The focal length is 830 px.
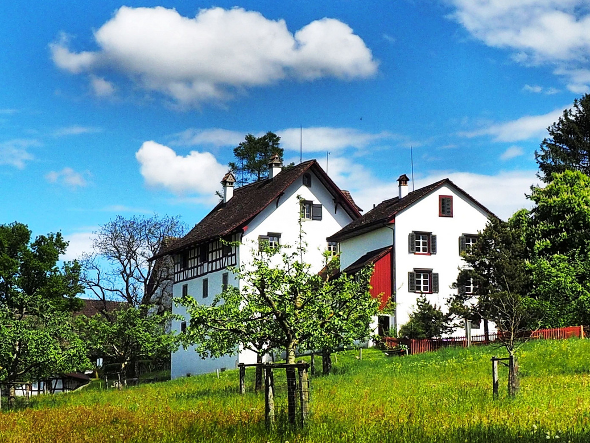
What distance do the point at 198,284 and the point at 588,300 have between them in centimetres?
3288

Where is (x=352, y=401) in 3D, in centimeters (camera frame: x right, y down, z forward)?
(150, 472, 2185)

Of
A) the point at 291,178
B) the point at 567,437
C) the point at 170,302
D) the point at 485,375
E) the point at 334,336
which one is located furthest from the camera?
the point at 170,302

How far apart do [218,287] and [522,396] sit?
35733mm

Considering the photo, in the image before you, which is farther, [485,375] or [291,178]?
[291,178]

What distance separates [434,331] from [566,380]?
66.3 ft

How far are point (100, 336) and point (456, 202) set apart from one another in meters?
24.1

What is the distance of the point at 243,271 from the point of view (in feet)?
74.5

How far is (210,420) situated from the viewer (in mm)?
17349

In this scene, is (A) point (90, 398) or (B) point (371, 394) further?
(A) point (90, 398)

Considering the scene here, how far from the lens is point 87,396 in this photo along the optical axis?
1435 inches

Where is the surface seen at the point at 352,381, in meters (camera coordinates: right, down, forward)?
(2.07, 5.79, 30.10)

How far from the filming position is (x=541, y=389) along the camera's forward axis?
22394mm

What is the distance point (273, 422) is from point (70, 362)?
787 inches

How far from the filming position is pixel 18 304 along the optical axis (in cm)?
5532

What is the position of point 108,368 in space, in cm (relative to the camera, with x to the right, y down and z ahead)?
(-1706, 1343, 7551)

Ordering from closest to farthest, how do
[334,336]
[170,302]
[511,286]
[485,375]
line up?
1. [334,336]
2. [485,375]
3. [511,286]
4. [170,302]

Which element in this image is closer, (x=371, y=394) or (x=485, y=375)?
(x=371, y=394)

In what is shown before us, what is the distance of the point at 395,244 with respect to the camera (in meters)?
51.6

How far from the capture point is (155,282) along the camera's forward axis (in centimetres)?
6969

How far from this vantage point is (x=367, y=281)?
2194cm

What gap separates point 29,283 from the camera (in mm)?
60274

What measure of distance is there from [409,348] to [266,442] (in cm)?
3096
